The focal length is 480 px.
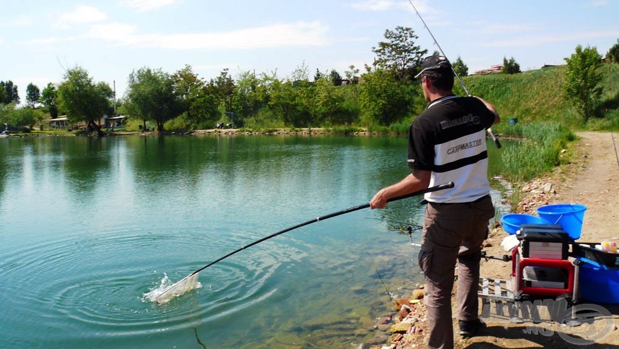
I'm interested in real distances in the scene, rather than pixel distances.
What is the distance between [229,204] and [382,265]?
18.7ft

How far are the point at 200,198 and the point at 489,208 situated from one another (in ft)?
34.3

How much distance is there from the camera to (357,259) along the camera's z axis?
751 cm

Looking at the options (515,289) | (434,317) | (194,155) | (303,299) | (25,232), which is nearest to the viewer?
(434,317)

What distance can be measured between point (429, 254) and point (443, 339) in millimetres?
577

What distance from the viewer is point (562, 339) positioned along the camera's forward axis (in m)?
3.35

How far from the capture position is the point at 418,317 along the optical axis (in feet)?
15.5

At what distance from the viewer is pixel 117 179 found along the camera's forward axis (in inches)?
660

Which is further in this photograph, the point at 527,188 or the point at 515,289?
the point at 527,188

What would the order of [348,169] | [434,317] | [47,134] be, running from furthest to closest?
[47,134] > [348,169] > [434,317]

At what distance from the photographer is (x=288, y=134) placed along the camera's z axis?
48.4m

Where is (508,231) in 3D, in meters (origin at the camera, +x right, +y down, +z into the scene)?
(1.99, 0.57, 4.77)

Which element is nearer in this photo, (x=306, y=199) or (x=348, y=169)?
(x=306, y=199)

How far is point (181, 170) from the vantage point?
748 inches

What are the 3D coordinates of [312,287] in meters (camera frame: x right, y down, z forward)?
(0.04, 1.53, 6.47)

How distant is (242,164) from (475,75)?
111 ft

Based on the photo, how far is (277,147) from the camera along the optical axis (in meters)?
30.6

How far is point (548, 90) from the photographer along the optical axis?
3800cm

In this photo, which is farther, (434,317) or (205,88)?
(205,88)

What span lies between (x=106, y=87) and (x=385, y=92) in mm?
37006

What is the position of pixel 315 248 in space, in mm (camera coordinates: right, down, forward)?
(112, 1269, 8195)

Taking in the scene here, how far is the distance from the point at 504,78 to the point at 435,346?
44.1m

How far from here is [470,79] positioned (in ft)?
148
